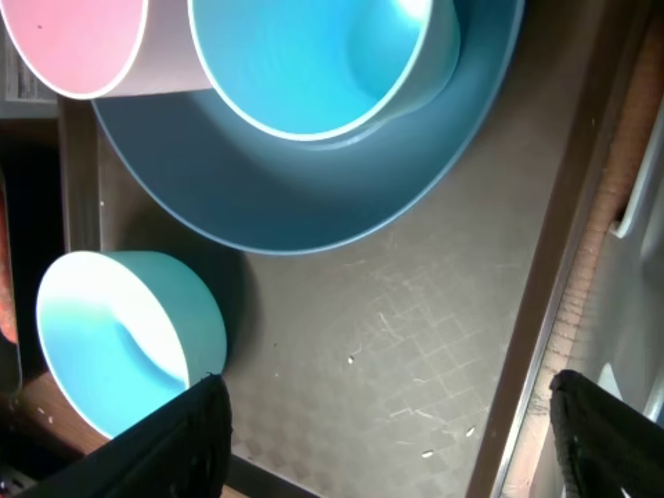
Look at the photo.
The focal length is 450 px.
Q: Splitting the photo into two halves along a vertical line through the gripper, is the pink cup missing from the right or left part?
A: right
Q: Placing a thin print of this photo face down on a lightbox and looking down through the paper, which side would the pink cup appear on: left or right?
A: right
